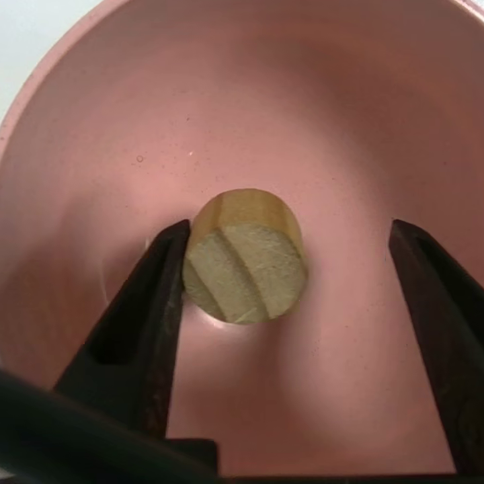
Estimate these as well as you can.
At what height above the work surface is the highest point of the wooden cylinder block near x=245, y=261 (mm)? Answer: 59
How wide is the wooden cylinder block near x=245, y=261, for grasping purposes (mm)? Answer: 34
